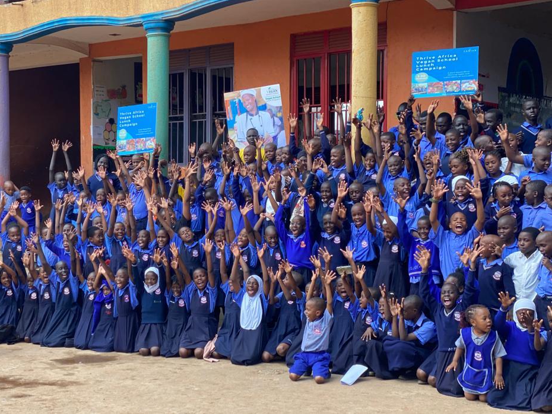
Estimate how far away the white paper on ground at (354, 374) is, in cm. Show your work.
Endpoints: (342, 384), (363, 365)
Actual size ≈ 23.0 cm
Apparent size = √((363 - 342)² + (384 - 365)²) = 28 px
Focal length ≈ 830 px
Distance = focal length × actual size / apparent size = 830 × 23.0 / 28 = 681.8 cm
